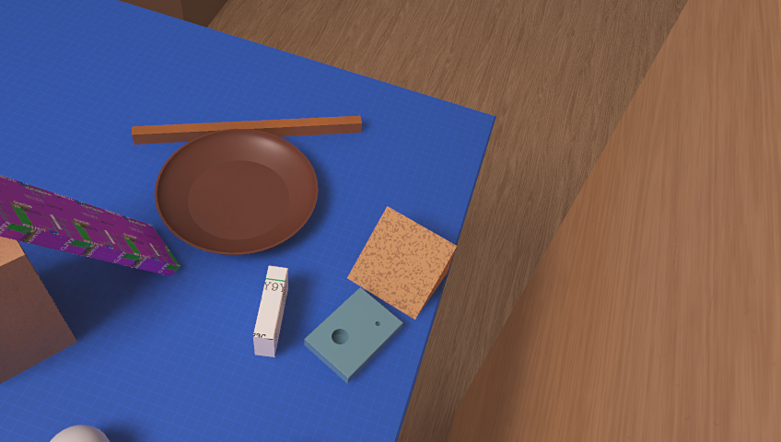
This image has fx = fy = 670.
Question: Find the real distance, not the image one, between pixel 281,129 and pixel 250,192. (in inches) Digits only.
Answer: 3

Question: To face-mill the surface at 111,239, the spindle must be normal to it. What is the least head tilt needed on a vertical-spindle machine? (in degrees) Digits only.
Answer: 56

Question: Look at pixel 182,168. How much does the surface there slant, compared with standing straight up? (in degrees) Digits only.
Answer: 59

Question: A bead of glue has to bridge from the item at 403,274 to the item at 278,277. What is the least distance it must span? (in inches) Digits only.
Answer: 2

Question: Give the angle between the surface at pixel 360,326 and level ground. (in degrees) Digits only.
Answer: 0

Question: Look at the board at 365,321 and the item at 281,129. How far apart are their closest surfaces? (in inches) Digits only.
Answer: 7

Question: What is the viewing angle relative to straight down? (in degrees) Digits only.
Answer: 36

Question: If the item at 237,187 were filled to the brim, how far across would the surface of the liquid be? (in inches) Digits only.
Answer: 5

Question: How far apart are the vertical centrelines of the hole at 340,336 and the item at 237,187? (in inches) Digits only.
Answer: 7

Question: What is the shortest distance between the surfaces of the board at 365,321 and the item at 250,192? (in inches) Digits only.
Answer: 3

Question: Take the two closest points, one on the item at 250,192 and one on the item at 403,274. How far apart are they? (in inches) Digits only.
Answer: 2

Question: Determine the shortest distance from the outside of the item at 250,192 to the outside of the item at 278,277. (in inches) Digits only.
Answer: 1

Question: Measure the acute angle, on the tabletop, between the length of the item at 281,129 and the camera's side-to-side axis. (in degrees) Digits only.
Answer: 10

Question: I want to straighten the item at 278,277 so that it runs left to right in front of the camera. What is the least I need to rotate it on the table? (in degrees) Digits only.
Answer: 85

